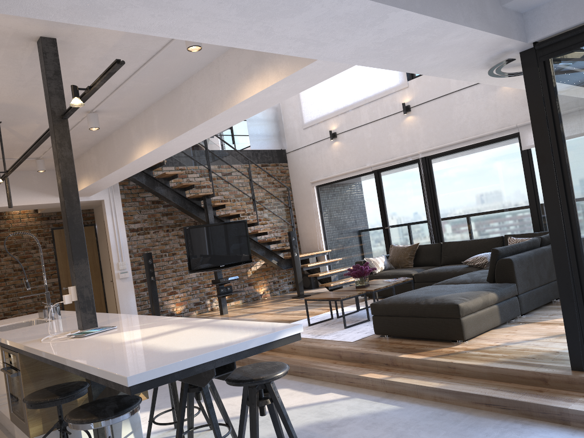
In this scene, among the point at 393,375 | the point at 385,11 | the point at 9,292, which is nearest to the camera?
the point at 385,11

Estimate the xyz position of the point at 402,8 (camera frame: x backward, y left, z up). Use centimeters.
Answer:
(-230, -50, 99)

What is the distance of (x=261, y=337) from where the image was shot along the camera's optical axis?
214cm

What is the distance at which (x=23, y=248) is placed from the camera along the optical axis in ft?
29.3

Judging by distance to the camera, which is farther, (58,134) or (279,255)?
(279,255)

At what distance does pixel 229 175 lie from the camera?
8.56m

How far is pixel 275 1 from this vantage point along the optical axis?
80.3 inches

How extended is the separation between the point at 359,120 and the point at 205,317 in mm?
4354

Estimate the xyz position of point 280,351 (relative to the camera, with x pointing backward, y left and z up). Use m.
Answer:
(-5.39, 0.12, -1.33)

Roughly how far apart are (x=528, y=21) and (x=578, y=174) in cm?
97

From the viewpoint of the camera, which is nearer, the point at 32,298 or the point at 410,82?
the point at 410,82

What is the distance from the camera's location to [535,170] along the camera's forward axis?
22.4 ft

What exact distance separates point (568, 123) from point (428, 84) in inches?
199

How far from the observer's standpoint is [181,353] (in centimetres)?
203

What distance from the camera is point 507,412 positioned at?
316 cm

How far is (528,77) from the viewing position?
10.6 ft

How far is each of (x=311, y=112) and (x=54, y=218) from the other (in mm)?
5238

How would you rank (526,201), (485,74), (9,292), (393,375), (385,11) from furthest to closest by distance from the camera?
(9,292) → (526,201) → (393,375) → (485,74) → (385,11)

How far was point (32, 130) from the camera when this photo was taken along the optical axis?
545cm

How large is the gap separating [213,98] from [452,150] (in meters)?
4.64

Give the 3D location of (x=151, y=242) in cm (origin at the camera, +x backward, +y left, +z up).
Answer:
(-857, 238, -26)

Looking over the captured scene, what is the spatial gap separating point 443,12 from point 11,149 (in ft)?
18.0

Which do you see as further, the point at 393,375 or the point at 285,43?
the point at 393,375
